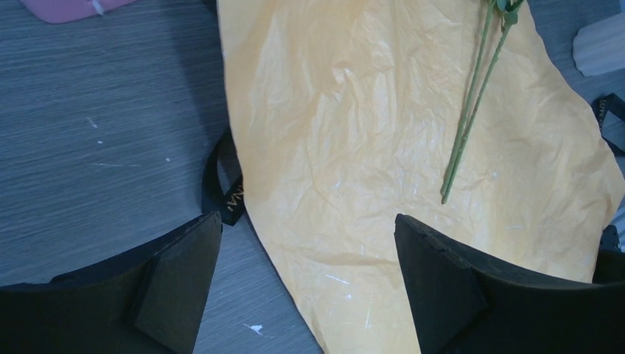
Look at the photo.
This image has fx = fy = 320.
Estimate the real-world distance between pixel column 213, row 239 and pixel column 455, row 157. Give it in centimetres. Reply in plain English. The straight-line distance between pixel column 213, row 239 and pixel column 455, row 157 is 37.0cm.
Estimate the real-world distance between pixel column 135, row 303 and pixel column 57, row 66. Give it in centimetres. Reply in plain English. The straight-line distance between pixel column 135, row 303 and pixel column 57, row 66 is 28.0cm.
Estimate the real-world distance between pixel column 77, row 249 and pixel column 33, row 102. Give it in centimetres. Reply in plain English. The straight-line distance between pixel column 77, row 249 and pixel column 33, row 102 is 12.6cm.
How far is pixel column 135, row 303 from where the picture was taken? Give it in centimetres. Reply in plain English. The distance from the camera to pixel column 135, row 303 comes out to 7.7cm.
